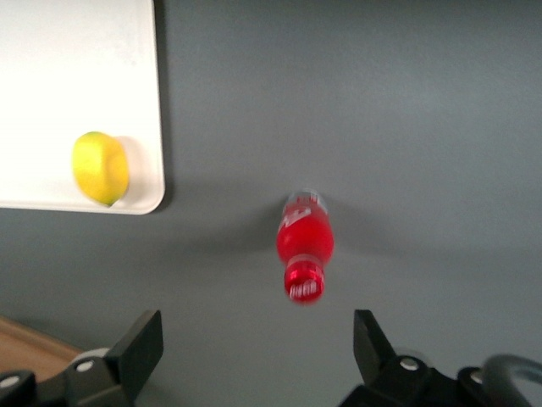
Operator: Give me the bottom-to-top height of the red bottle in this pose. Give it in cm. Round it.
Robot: About 17 centimeters.
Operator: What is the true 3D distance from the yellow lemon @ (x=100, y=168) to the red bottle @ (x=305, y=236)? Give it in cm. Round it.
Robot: About 23 centimeters.
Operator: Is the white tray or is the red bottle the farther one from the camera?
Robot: The white tray.
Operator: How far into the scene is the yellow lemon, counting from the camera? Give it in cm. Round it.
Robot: About 33 centimeters.
